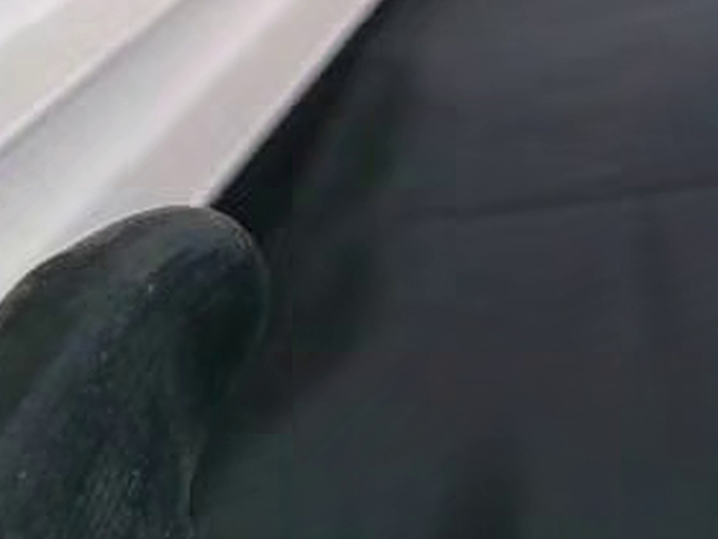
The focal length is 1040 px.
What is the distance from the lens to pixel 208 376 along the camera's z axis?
92 mm

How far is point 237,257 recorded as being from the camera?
0.094 m

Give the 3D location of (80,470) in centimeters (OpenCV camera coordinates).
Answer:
(-1.7, 1.3, 7.0)

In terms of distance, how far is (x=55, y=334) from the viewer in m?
0.073

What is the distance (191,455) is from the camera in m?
0.090

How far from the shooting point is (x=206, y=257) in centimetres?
8.8

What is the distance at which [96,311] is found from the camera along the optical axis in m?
0.075

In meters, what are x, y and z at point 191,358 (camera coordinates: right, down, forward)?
(-0.013, 0.007, 0.086)

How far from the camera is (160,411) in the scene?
0.266 feet

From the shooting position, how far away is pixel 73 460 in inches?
2.72

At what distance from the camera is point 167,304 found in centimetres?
8.2
